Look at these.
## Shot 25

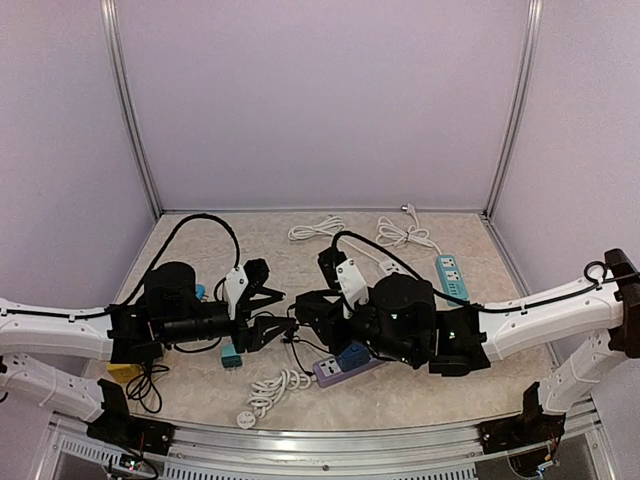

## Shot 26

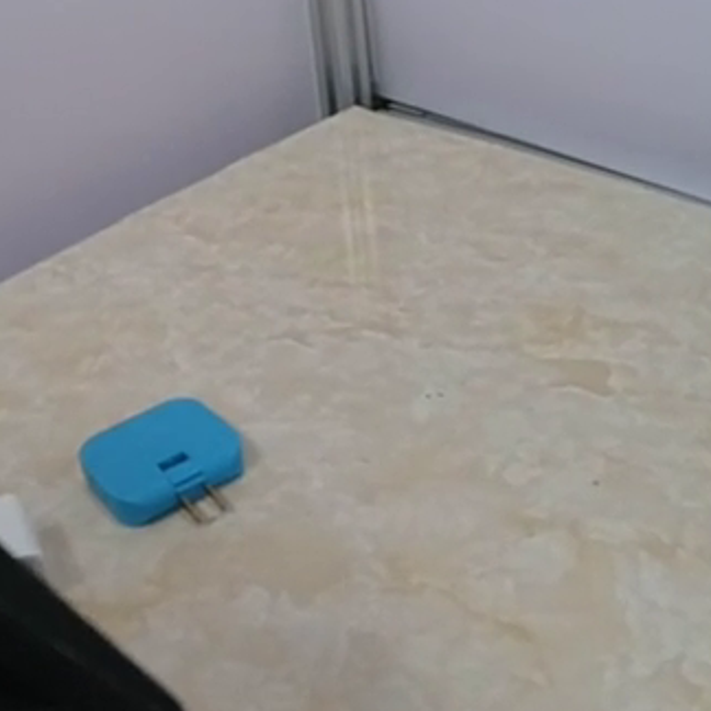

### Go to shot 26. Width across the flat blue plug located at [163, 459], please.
0.070 m

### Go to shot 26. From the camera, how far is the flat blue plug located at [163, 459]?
0.492 m

